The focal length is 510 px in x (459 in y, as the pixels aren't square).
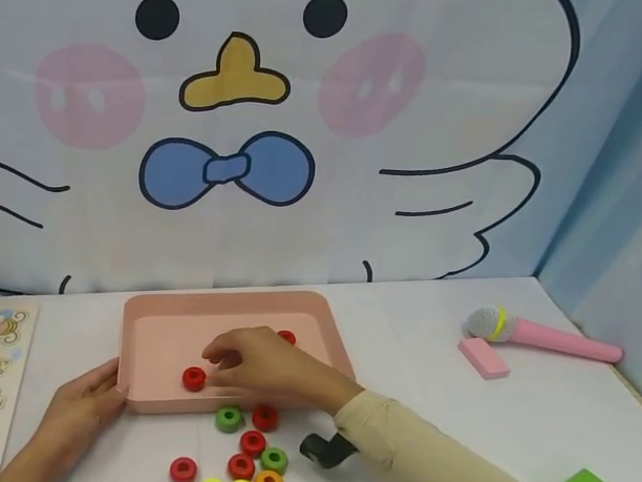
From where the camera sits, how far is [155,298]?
2.025 feet

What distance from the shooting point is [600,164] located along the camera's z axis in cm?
76.0

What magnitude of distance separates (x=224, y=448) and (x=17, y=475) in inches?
8.34

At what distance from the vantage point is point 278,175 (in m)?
0.653

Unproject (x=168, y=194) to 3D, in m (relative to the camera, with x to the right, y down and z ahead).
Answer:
(-0.186, -0.066, 0.617)

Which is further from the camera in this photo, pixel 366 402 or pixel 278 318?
pixel 278 318

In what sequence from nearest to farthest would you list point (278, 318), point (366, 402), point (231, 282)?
point (366, 402) < point (278, 318) < point (231, 282)

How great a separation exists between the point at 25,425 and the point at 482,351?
559 millimetres

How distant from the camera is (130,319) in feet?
1.978

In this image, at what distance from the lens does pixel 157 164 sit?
1.933ft

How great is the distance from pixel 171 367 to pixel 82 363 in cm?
11.8

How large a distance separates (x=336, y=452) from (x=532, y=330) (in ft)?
1.163

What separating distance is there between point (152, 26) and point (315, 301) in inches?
15.67

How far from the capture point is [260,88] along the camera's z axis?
584 millimetres

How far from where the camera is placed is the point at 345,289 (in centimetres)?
77.6

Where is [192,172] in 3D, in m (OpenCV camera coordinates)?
(-0.153, -0.093, 0.611)

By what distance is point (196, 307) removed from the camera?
63.1 centimetres

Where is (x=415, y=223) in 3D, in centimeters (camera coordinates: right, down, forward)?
(12.2, -2.4, 75.1)

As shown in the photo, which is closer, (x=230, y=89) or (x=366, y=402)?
(x=366, y=402)

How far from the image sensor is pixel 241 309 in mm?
652

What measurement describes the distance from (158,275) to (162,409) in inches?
9.51

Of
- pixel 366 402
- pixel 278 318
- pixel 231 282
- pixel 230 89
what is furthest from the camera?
pixel 231 282
